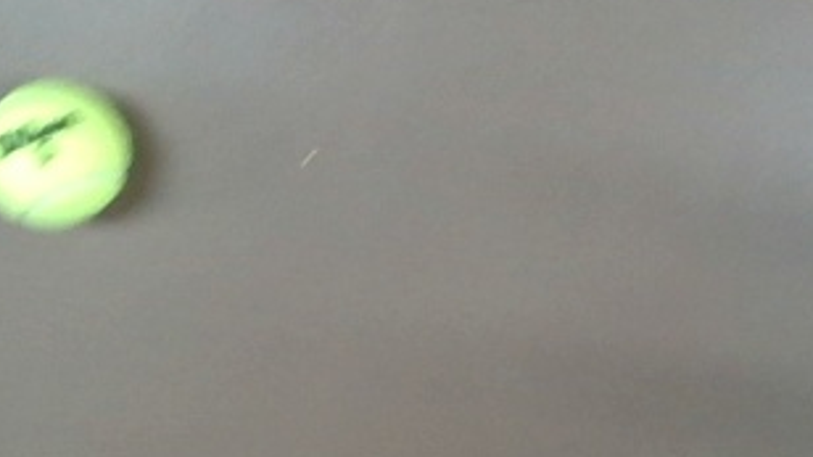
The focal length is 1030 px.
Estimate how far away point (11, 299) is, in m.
0.547
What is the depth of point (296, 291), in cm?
55.2
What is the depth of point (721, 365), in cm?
57.0
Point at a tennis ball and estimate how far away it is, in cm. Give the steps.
Pixel: (51, 151)
Edges: (18, 224), (86, 89)
Size in pixels = √((86 − 18)² + (224 − 89)²) = 151 px
Physical size ≈ 7.3 cm
Distance = focal length × physical size ÷ size in pixels = 1030 × 7.3 ÷ 151 = 49.8 cm
